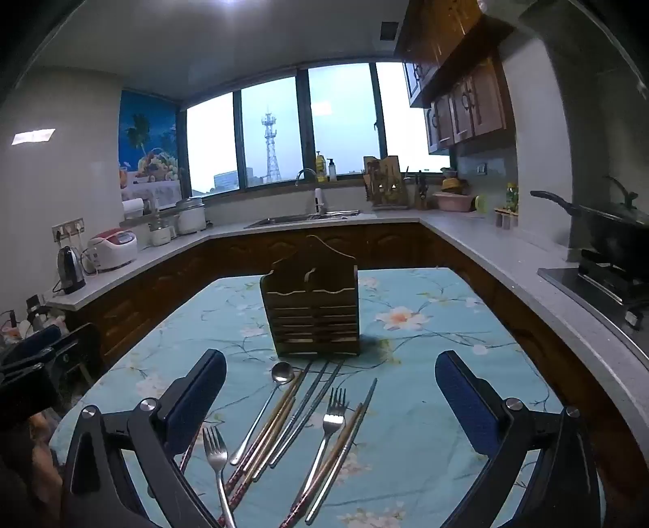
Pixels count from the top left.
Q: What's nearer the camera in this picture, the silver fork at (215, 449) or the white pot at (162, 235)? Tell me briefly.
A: The silver fork.
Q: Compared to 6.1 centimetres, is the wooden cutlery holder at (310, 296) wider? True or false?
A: True
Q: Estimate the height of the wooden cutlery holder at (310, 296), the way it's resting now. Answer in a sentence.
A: I'd say 15.6 centimetres.
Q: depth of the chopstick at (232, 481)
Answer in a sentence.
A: That's 18.6 centimetres.
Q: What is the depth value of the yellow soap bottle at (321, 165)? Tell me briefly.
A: 189.9 centimetres or so.
